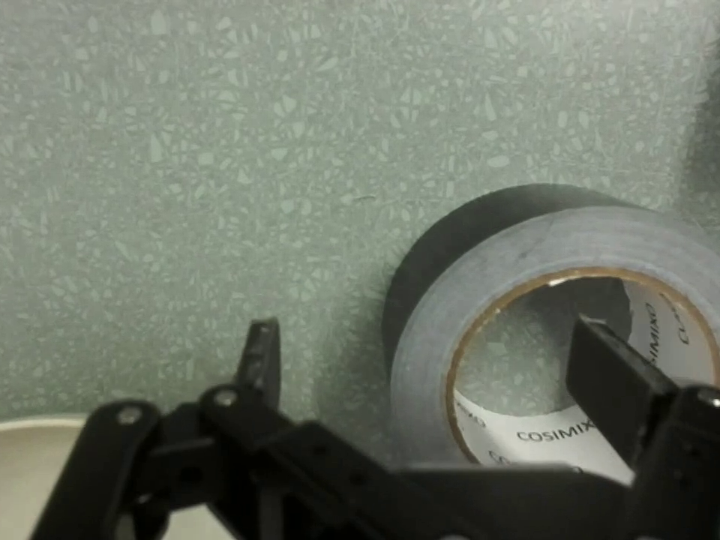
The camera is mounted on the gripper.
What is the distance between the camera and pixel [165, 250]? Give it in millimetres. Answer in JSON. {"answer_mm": 214}
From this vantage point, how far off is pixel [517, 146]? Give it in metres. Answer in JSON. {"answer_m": 0.203}
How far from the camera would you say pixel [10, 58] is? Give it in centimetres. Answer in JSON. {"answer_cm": 19.2}
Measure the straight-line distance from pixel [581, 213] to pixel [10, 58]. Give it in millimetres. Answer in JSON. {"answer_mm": 202}
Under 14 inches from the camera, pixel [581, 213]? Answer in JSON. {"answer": true}
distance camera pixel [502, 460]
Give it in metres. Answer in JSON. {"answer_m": 0.199}
